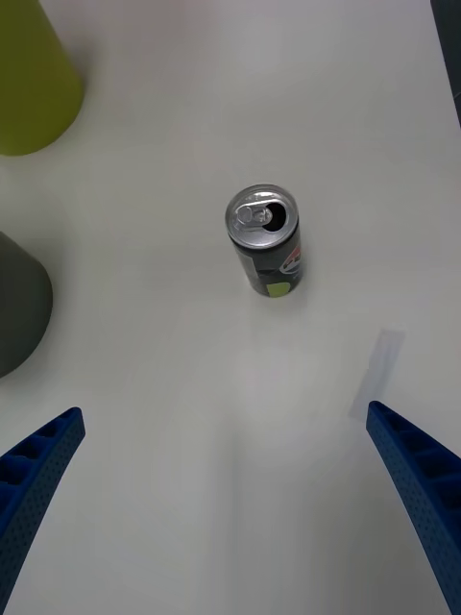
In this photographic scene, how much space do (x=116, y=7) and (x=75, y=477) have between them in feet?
2.02

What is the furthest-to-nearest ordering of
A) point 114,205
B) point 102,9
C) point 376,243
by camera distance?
point 102,9 > point 114,205 > point 376,243

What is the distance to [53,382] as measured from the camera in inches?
14.91

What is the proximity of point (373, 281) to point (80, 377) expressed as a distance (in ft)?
0.97

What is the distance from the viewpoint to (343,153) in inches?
15.11

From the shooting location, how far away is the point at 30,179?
46.9cm

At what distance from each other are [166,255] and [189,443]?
0.19 metres

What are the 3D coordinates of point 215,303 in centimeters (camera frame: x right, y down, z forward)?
(-1.3, -0.6, 36.6)

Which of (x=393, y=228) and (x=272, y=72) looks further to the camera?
(x=272, y=72)

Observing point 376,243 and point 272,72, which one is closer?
point 376,243

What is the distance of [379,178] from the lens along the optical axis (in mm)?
367

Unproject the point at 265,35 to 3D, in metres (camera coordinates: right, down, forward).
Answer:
(0.044, -0.334, 0.456)

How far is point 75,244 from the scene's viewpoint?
1.390 ft

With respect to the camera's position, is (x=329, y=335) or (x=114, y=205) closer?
(x=329, y=335)

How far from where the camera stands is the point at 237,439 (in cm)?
32.4

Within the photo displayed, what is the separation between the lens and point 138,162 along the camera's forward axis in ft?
1.44

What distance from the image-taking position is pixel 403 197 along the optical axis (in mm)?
355

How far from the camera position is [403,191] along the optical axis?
1.173 feet

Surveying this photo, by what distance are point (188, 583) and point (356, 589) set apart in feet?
0.42

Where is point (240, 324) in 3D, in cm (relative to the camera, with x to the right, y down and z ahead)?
(1.1, 1.4, 35.4)

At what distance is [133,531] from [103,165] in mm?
391

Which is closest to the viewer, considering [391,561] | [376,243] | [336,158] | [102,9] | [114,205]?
[391,561]

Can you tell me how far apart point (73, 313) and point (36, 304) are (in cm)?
3.6
